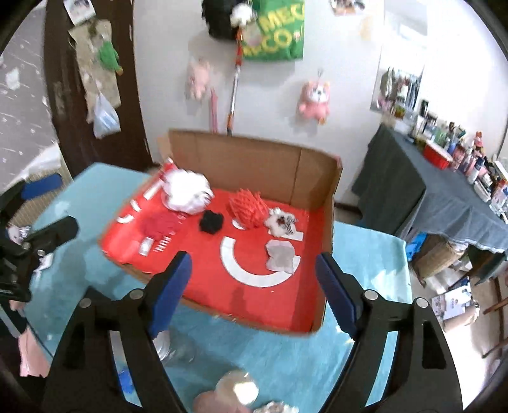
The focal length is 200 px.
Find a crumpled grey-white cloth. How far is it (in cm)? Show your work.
Location: (279, 254)
Edges: (269, 256), (294, 256)
Size in pixels = 294 − 269 = 25 px
True size ≈ 4.2 cm
Distance = focal length × true size ÷ size in pixels = 200 × 4.2 ÷ 25 = 33.6 cm
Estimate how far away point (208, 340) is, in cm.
21.7
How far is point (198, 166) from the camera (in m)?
0.419
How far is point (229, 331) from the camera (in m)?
0.229
